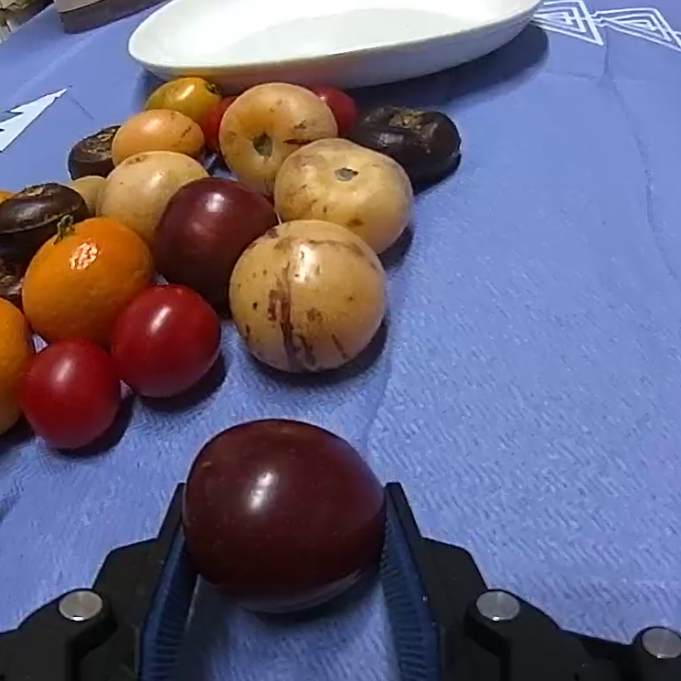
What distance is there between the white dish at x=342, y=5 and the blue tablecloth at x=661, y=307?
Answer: 320 mm
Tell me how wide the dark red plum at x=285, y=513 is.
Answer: 37 mm
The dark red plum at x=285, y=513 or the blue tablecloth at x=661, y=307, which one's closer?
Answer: the dark red plum
